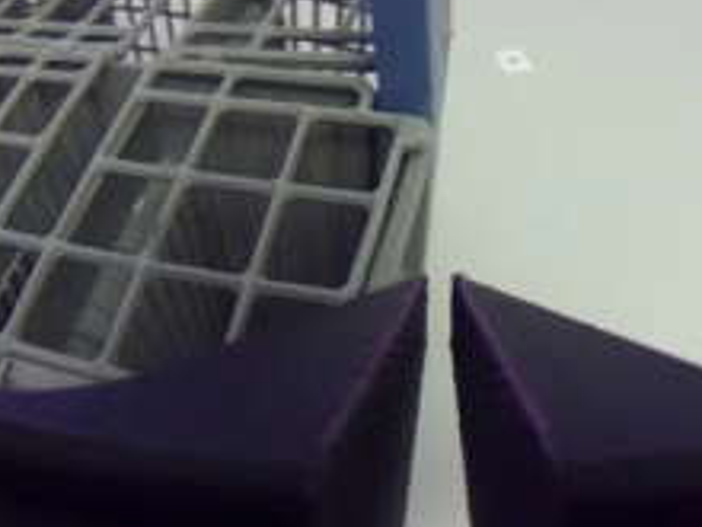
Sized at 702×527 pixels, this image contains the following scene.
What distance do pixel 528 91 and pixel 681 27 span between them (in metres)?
0.118

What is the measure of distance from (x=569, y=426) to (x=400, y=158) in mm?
81

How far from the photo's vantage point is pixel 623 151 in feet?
0.973

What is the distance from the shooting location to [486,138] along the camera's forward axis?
0.997 feet

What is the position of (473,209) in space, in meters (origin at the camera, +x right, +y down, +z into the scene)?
(0.047, -0.021, 0.278)

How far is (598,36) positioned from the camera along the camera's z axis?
35.6 centimetres

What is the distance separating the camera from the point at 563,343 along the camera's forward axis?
7.2cm

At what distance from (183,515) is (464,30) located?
1.151ft

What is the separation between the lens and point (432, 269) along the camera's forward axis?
26.0 centimetres

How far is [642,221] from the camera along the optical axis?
0.270 meters

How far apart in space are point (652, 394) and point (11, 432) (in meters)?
0.048

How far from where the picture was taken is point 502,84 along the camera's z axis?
12.97 inches

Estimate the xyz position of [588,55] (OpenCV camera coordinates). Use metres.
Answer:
(0.120, -0.103, 0.343)

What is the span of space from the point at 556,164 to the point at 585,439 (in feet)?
0.854

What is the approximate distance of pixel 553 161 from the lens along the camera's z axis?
294 millimetres

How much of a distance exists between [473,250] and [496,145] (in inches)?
2.41

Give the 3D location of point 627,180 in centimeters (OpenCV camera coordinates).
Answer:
(11.4, -3.2, 28.5)

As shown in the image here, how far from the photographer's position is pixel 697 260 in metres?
0.256
